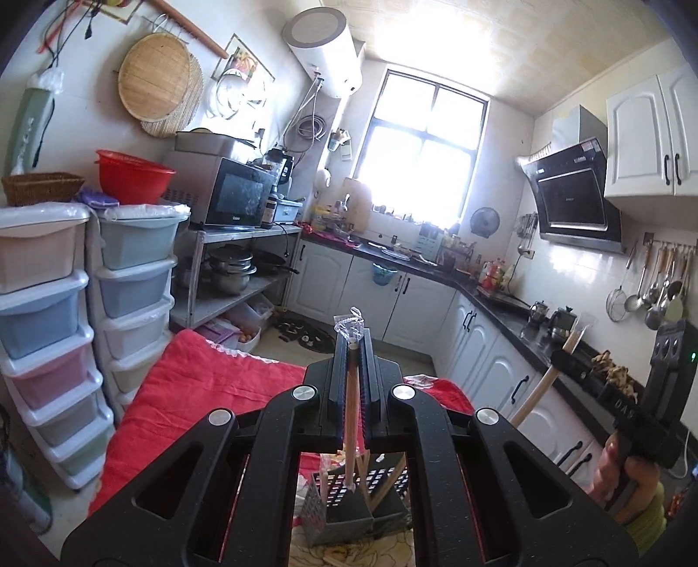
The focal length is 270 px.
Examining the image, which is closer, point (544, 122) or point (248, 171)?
point (248, 171)

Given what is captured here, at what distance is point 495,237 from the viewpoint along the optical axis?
227.1cm

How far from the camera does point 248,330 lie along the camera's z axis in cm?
145.4

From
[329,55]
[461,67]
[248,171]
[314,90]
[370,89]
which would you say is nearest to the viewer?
[248,171]

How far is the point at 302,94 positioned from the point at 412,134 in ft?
3.778

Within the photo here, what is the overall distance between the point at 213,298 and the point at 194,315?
22.7 centimetres

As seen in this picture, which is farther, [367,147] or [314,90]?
[367,147]

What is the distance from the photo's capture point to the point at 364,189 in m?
2.389

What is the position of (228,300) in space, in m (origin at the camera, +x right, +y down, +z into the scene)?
(-0.587, 0.108, 1.231)

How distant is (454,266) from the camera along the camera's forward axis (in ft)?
7.437

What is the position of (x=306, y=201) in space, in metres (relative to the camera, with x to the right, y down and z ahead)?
(-0.350, -0.653, 2.203)

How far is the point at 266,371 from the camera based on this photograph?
595 millimetres

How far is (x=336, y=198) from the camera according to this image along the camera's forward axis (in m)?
2.431

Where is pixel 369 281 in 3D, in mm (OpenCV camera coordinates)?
(159, 27, 1992)

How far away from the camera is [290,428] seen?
0.062 meters

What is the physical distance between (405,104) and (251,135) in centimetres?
172.2

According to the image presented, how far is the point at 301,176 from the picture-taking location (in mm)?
2142

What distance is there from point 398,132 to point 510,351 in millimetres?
2260

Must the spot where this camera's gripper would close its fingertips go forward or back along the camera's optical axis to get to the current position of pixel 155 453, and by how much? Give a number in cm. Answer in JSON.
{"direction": "forward", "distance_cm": 13.4}

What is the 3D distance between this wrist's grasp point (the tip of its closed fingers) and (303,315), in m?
2.063

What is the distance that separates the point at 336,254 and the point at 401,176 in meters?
1.097

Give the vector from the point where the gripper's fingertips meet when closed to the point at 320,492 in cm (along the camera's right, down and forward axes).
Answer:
(-2.9, 18.9, 8.4)

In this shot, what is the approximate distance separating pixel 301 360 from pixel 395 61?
2.920 meters

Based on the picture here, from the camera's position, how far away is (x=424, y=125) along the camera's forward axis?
7.643 ft

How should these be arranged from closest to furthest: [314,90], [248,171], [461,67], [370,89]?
[248,171] → [314,90] → [461,67] → [370,89]

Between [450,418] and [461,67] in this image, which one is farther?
[461,67]

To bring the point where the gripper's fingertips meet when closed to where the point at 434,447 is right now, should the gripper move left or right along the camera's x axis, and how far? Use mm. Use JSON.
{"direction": "right", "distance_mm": 21}
